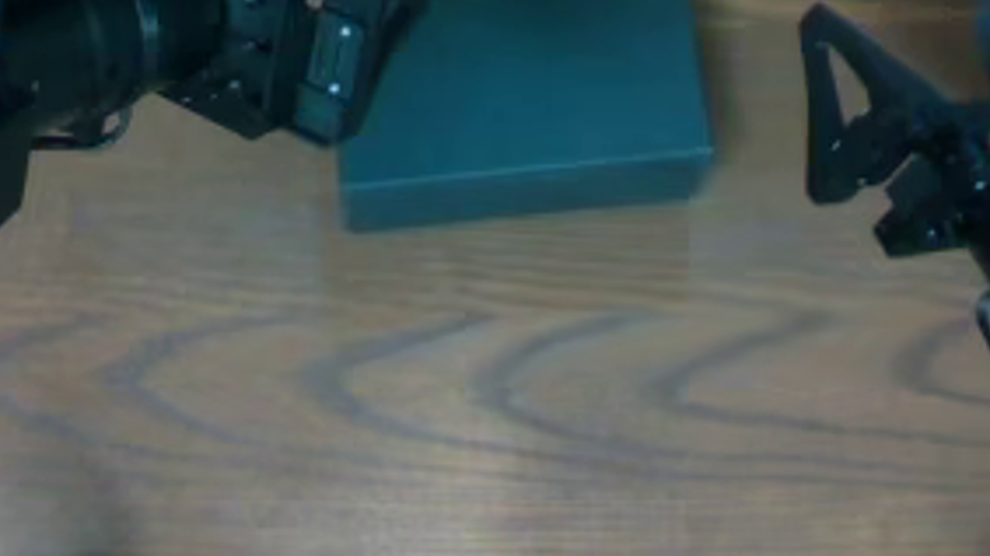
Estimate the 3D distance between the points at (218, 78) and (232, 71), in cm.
0.7
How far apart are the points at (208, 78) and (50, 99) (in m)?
0.077
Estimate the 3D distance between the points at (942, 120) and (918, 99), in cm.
1.4
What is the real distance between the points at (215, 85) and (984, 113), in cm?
28.2
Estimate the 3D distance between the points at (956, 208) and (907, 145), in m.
0.035
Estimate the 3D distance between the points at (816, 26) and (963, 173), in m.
0.091
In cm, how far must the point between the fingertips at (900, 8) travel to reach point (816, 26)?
5.3
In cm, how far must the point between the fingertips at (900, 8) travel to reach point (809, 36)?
5.4
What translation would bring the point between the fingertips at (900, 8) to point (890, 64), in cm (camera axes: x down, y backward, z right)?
2.6, 7.2, -2.3
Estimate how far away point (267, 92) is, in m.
0.516
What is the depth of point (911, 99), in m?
0.581
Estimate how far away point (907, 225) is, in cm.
60.9
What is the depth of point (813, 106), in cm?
63.8
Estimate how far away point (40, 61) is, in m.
0.450
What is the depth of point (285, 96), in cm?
52.7
